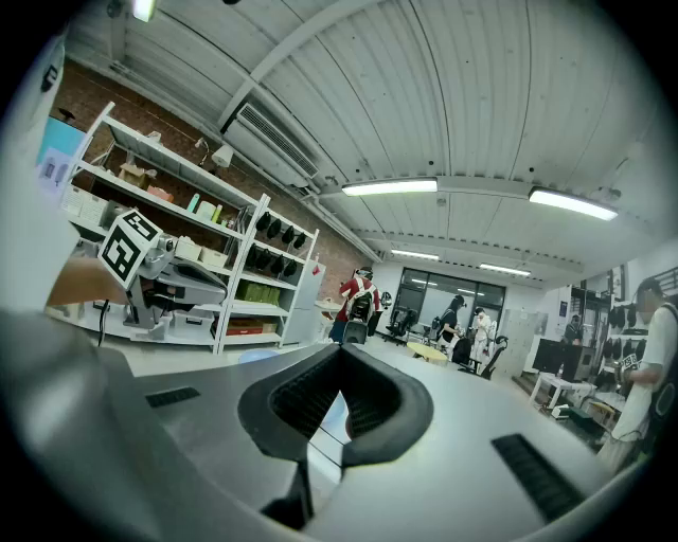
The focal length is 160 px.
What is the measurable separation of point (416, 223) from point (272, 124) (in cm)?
305.1

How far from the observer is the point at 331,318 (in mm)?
3410

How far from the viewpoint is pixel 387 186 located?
1.773 meters

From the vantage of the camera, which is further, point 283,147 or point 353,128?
point 283,147

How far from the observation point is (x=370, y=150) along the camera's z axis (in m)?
1.762

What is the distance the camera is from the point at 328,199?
336.4cm

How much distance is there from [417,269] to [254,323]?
517.6 centimetres

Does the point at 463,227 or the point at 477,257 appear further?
the point at 477,257

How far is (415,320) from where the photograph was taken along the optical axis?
496.2 cm

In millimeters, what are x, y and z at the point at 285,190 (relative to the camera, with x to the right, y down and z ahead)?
(-945, -1289, 2548)

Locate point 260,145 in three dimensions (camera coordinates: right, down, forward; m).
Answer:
(-1.022, -1.519, 1.646)

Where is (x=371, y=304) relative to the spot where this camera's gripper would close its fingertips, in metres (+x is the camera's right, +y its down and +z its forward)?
(0.413, 0.469, 1.954)

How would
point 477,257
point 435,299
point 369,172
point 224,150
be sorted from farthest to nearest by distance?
point 435,299, point 477,257, point 369,172, point 224,150

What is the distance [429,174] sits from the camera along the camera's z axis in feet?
5.838

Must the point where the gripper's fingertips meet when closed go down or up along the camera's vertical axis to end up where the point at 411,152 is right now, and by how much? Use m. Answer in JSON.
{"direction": "up", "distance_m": 1.368}

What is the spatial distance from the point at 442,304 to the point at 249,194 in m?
5.830

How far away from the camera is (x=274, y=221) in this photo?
190.8cm

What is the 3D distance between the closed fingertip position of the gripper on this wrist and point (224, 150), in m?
2.136

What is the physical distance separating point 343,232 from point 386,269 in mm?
2830

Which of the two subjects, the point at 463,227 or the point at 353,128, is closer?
the point at 353,128

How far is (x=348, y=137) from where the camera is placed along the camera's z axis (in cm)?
163.7

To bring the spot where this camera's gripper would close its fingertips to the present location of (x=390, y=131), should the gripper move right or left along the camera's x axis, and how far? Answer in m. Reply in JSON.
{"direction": "right", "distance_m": 0.542}

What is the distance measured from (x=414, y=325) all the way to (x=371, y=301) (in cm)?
370.7

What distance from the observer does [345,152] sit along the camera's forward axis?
1.914 meters

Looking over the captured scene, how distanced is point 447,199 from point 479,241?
1.561 meters

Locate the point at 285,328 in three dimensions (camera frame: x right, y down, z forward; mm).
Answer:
(-881, 1028, 2409)

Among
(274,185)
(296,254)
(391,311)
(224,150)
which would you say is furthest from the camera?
(391,311)
